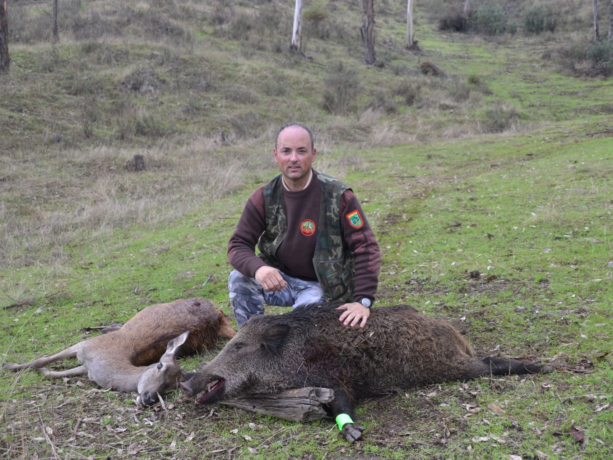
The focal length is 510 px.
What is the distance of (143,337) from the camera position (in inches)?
207

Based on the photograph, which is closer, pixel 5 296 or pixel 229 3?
pixel 5 296

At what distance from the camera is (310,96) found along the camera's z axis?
2335 cm

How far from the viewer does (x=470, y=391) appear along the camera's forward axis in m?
4.06

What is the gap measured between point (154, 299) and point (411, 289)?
3.45m

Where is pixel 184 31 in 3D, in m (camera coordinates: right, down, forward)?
(-6.39, -10.37, 26.50)

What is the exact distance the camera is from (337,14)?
138 ft

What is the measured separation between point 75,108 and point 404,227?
542 inches

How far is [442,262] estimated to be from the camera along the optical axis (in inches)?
280

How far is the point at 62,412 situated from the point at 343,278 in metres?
2.63

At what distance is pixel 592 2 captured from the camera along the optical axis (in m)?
42.5

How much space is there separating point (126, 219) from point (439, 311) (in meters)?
7.38

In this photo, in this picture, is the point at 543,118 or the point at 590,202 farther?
the point at 543,118

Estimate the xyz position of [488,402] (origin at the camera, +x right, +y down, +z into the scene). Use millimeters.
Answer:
(1373, 1299, 3854)

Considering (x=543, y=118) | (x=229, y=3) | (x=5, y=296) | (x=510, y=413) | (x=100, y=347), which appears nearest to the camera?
(x=510, y=413)

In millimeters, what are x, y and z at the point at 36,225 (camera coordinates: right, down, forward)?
(-5402, -97, 10088)

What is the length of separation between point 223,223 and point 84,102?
36.3 feet

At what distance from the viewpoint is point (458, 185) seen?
1151 centimetres

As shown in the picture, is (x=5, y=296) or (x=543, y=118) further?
(x=543, y=118)

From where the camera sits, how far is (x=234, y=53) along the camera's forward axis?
26.0 metres

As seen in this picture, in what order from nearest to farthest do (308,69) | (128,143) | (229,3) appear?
(128,143) < (308,69) < (229,3)

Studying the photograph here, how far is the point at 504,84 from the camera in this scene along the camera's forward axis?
28.4 m

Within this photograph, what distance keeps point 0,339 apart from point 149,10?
25849 millimetres
